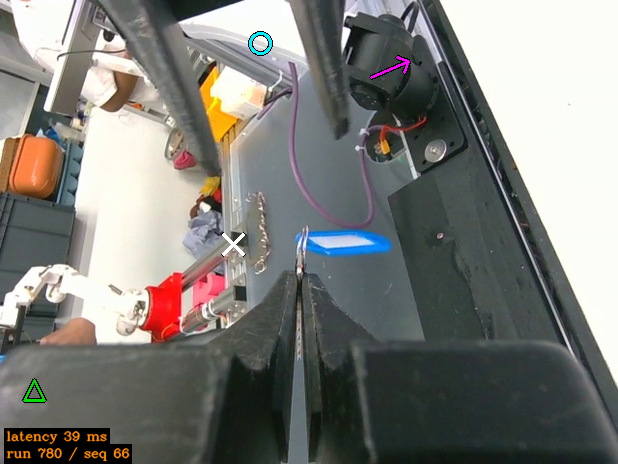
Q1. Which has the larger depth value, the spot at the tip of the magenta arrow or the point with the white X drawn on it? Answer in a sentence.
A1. The point with the white X drawn on it, it's more distant.

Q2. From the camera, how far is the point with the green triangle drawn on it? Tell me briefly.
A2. 3.1 centimeters.

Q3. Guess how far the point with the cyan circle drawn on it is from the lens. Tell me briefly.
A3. Maybe 43.3 centimeters.

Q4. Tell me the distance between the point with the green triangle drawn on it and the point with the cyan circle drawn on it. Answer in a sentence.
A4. It comes to 46.3 centimeters.

